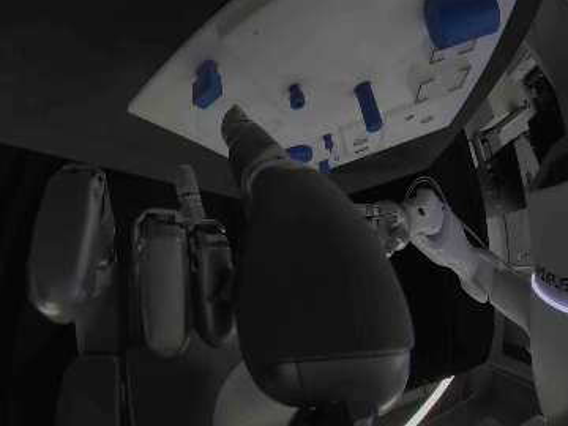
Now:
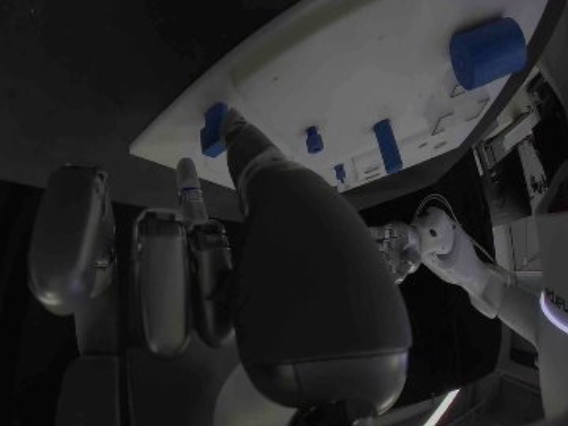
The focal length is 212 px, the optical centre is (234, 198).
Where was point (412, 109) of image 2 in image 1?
[395, 78]
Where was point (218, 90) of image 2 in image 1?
[207, 48]
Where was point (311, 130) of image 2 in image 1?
[294, 87]
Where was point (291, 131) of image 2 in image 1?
[275, 89]
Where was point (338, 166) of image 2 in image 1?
[326, 136]
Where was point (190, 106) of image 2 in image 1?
[182, 64]
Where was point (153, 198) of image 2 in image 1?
[151, 164]
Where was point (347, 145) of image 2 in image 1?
[331, 108]
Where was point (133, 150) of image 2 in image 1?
[131, 109]
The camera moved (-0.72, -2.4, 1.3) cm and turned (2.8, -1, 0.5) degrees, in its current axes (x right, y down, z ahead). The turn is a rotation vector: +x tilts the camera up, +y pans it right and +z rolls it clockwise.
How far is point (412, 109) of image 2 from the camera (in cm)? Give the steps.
Match in image 1: (395, 78)
Lens distortion: too large to triangulate
Estimated depth ≈ 16.7 cm
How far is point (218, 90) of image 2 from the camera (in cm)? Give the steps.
Match in image 1: (207, 48)
Lens distortion: too large to triangulate
Estimated depth ≈ 12.8 cm
